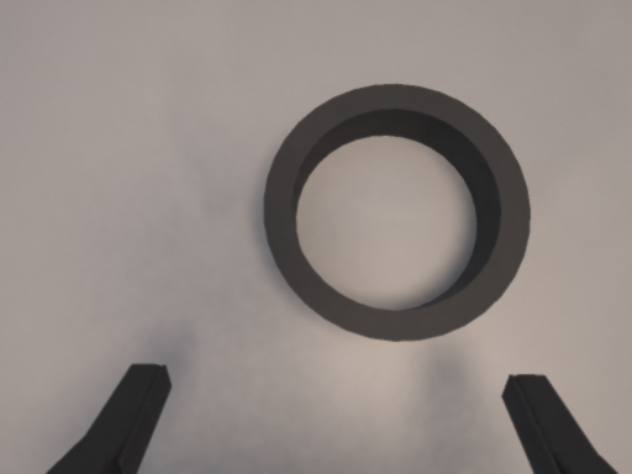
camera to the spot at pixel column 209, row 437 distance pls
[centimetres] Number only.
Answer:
15.6
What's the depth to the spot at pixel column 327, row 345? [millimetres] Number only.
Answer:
161
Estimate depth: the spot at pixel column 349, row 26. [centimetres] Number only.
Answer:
18.8
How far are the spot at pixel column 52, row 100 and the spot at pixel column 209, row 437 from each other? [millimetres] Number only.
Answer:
164
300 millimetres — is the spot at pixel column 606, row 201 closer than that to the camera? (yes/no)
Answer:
yes
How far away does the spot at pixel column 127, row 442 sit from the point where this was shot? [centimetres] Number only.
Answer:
9.6
